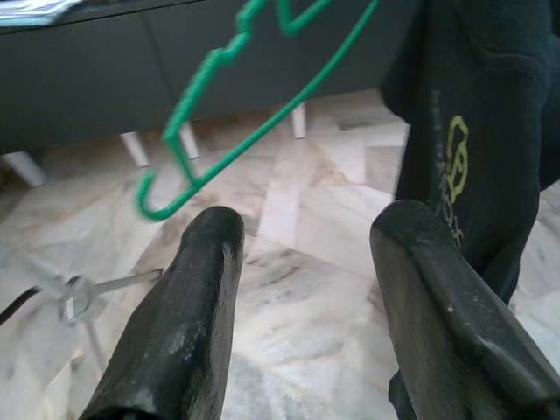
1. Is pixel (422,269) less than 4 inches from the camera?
yes
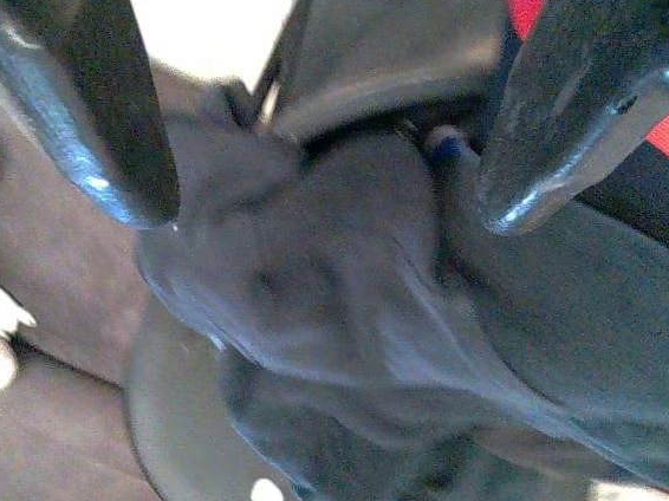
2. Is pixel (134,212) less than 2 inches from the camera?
no
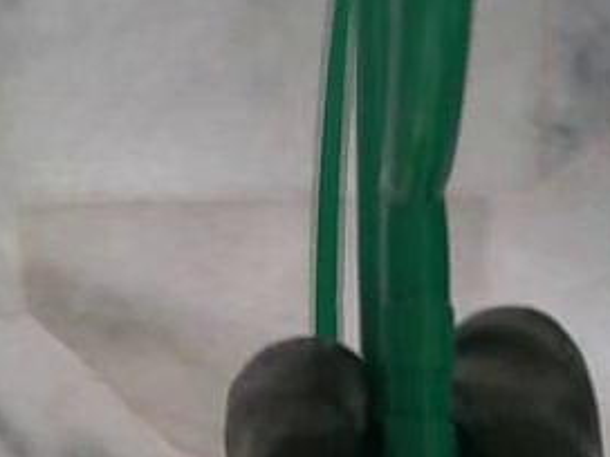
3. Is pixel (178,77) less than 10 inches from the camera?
no
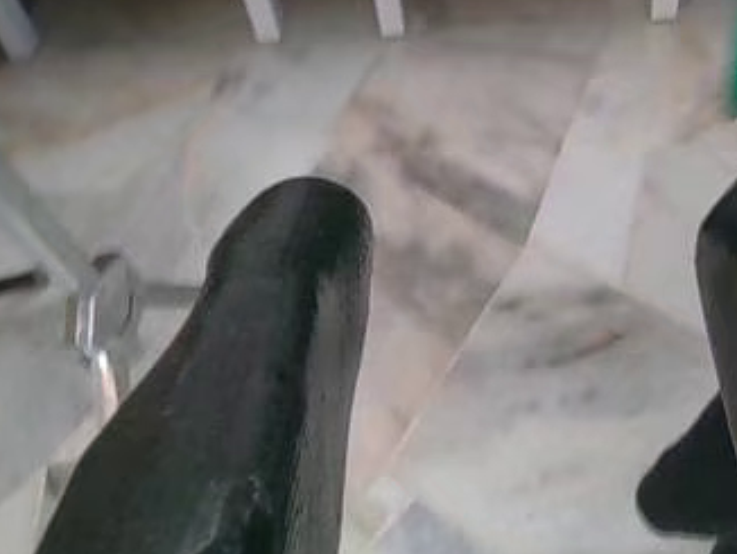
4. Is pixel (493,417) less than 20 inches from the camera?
no
